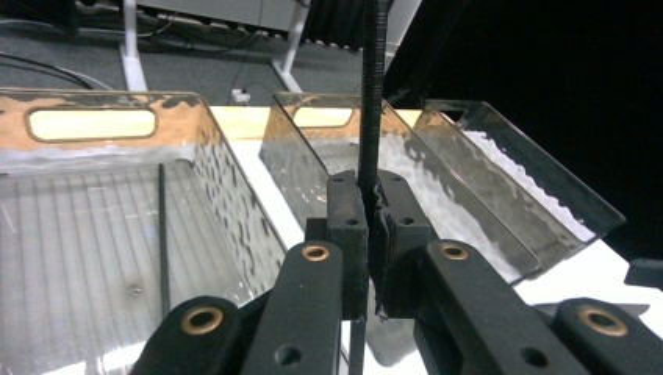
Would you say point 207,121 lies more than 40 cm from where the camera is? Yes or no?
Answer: No
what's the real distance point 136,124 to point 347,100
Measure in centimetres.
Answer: Close to 22.0 cm.
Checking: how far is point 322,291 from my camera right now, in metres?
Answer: About 0.061 m.
